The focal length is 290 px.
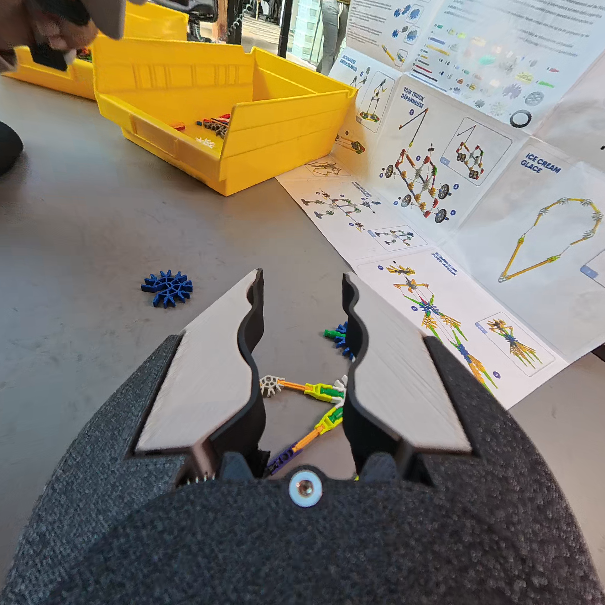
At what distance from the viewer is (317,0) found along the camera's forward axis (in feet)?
14.614

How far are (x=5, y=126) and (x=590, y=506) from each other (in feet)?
2.061

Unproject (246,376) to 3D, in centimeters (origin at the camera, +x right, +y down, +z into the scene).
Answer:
(-1.5, 2.0, 7.9)

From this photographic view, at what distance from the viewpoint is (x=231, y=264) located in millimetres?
276

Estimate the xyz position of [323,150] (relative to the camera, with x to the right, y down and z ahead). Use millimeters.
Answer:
(37, -257, 491)

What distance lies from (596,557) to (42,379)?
0.350 meters

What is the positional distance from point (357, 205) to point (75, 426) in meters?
0.386

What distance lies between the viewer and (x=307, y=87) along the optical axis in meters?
0.488

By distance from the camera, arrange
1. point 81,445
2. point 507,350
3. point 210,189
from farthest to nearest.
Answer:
point 210,189 > point 507,350 > point 81,445

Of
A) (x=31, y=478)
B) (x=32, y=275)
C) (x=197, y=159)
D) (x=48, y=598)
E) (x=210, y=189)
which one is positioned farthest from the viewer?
(x=210, y=189)

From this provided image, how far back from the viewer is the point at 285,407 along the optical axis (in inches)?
7.59

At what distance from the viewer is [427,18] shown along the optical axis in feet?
1.160

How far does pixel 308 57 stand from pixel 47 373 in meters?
6.272

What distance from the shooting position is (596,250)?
0.877 ft

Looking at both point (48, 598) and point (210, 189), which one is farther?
point (210, 189)

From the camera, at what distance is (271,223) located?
0.336 m

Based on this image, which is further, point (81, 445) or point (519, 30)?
point (519, 30)

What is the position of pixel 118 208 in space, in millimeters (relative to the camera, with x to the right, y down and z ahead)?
(-187, -96, 295)

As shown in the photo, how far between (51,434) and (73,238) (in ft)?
0.570

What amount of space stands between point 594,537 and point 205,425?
0.263 meters

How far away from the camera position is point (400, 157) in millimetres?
414

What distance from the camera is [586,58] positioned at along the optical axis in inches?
10.26

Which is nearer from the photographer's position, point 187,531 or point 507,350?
point 187,531
